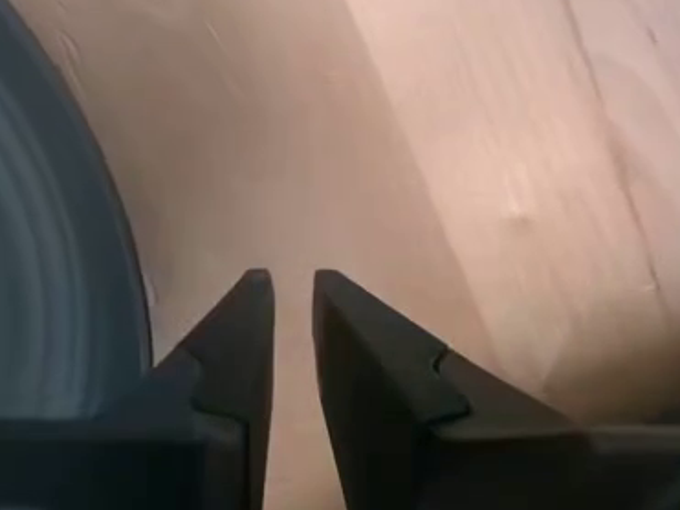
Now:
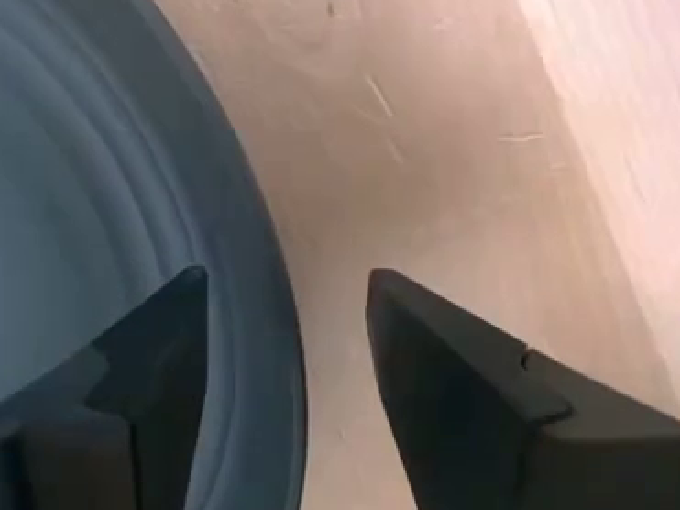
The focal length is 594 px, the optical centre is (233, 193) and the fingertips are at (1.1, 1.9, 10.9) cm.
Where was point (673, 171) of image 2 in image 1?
[453, 100]
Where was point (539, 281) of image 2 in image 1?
[357, 192]
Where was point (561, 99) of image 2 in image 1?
[366, 43]
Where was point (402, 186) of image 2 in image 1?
[239, 117]
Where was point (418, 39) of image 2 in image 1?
out of view
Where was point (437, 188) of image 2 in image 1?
[267, 118]
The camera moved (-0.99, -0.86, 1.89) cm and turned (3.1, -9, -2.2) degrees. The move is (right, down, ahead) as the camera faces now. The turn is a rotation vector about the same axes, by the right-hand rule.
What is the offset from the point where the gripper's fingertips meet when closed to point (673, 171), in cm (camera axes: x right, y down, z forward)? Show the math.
Match in image 1: (453, 100)
Lens distortion: small
Without the rotation = (453, 100) rotated by (-3.1, 9, 2.2) degrees = (568, 138)
Shift in x = 568 - 673 = -105 px
Pixels from centre = 568 - 233 = 335 px
Depth = (focal length * move right - pixels from centre * move ahead) / shift = (594 * (-0.99) - 335 * 1.89) / (-105) = (-588.06 - 633.15) / (-105) = -1221.21 / (-105) = 11.6 cm
Right of the camera = (x - centre x) * depth / focal length = (673 - 233) * 11.6 / 594 = 8.6 cm
Down from the camera = (y - centre y) * depth / focal length = (171 - 193) * 11.6 / 594 = -0.4 cm
From the fingertips = (right, down, depth) - fingertips = (8.6, -0.4, 11.6) - (1.1, 1.9, 10.9) = (7.5, -2.3, 0.7) cm
Would the fingertips close on that exact spot? no
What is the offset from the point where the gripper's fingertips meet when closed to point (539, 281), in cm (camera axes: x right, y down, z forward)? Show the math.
Match in image 1: (357, 192)
Lens distortion: small
Without the rotation = (357, 192) rotated by (-3.1, 9, 2.2) degrees = (458, 232)
Shift in x = 458 - 539 = -81 px
Pixels from centre = 458 - 233 = 225 px
Depth = (focal length * move right - pixels from centre * move ahead) / shift = (594 * (-0.99) - 225 * 1.89) / (-81) = (-588.06 - 425.25) / (-81) = -1013.31 / (-81) = 12.5 cm
Right of the camera = (x - centre x) * depth / focal length = (539 - 233) * 12.5 / 594 = 6.4 cm
Down from the camera = (y - centre y) * depth / focal length = (281 - 193) * 12.5 / 594 = 1.9 cm
From the fingertips = (right, down, depth) - fingertips = (6.4, 1.9, 12.5) - (1.1, 1.9, 10.9) = (5.3, 0.0, 1.6) cm
Would the fingertips close on that exact spot? no
